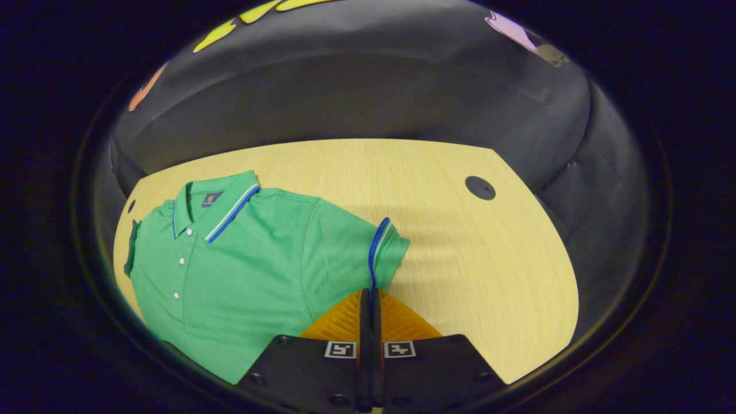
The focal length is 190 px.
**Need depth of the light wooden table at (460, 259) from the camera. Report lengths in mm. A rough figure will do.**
Roughly 164 mm.

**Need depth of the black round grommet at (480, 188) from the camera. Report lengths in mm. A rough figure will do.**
Roughly 241 mm.

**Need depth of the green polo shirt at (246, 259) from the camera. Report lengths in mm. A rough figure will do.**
Roughly 148 mm.

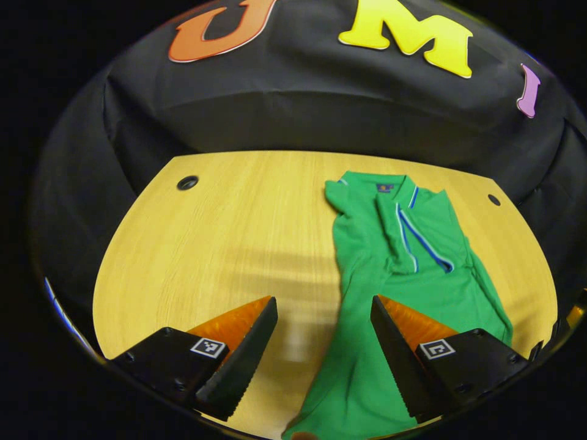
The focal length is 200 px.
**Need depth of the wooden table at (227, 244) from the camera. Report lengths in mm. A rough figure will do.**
Roughly 295 mm.

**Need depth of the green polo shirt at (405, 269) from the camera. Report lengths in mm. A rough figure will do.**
Roughly 218 mm.

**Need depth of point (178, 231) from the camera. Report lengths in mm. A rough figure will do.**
Roughly 315 mm.

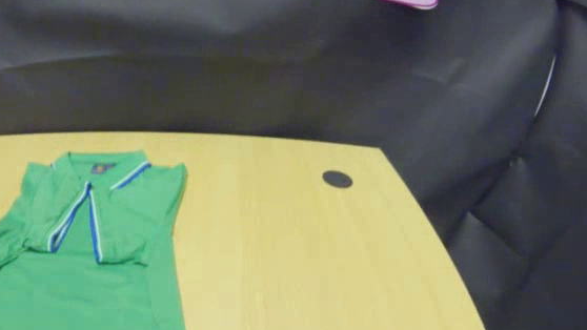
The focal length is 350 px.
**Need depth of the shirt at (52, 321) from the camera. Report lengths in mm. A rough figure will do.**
Roughly 230 mm.

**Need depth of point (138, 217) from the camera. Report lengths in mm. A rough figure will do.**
Roughly 403 mm.

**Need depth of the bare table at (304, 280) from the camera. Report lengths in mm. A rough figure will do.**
Roughly 365 mm.

